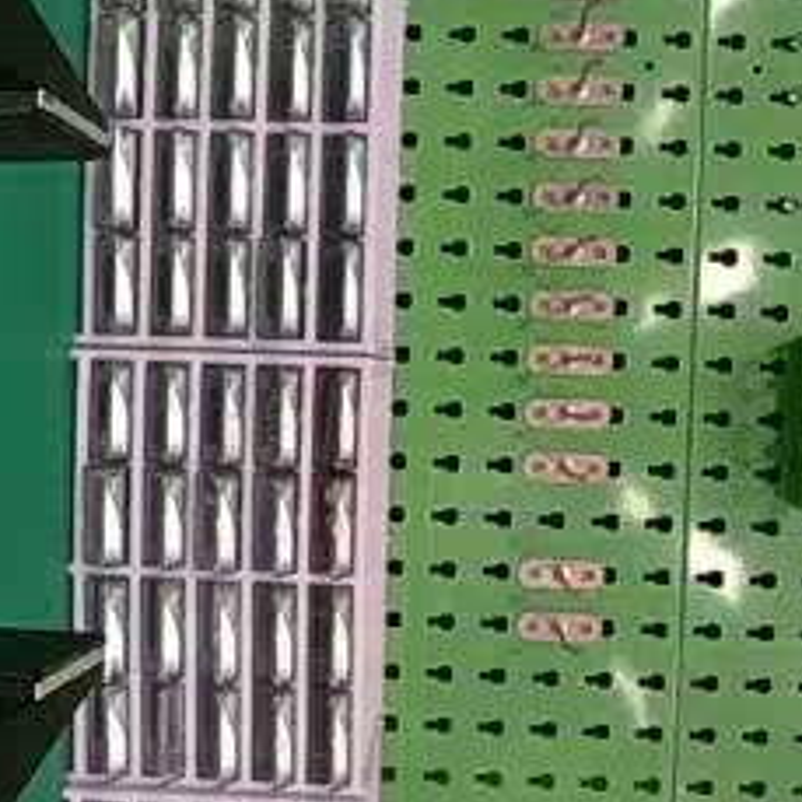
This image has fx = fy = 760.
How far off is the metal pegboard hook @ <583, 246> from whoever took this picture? 694 millimetres
